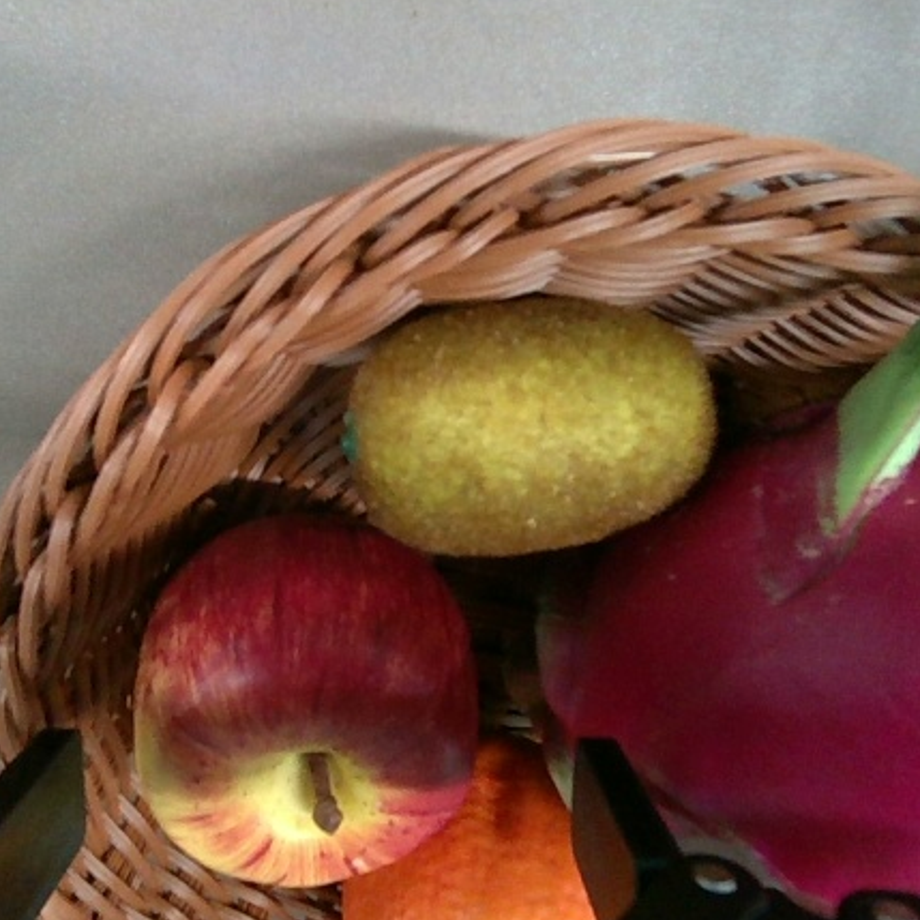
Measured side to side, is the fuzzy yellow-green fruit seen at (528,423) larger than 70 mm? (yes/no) no
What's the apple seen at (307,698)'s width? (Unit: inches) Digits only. 2.5
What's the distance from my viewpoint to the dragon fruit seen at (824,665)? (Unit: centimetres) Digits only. 12.4
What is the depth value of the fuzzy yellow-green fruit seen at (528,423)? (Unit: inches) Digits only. 5.1
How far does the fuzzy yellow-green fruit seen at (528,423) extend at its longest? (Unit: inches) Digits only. 2.5
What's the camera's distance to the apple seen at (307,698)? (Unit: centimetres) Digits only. 14.3
